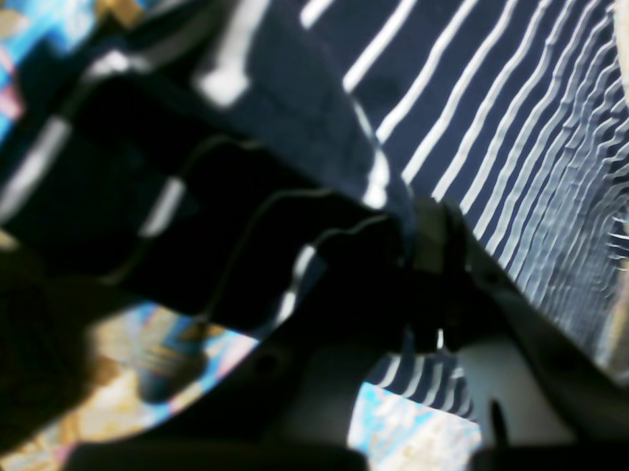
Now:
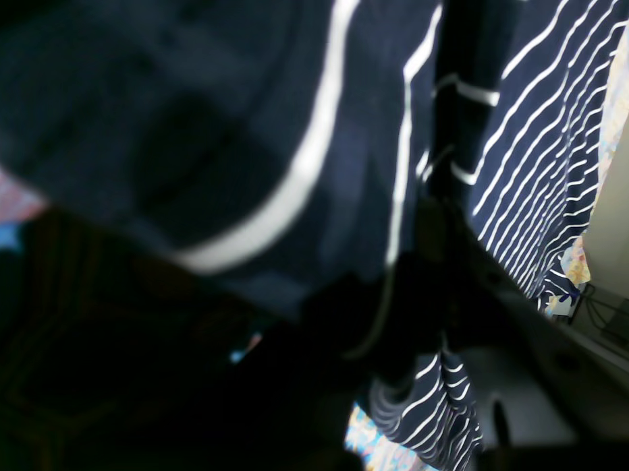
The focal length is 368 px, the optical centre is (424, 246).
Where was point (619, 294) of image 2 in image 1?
out of view
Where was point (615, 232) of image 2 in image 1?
out of view
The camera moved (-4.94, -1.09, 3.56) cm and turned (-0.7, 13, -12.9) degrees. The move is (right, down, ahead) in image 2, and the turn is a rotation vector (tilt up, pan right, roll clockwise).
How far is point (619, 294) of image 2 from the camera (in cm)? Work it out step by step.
Same point in image 1: out of view, so can't triangulate
Depth ≈ 108.6 cm
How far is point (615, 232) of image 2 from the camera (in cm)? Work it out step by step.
Same point in image 1: out of view, so can't triangulate
Depth ≈ 94.4 cm
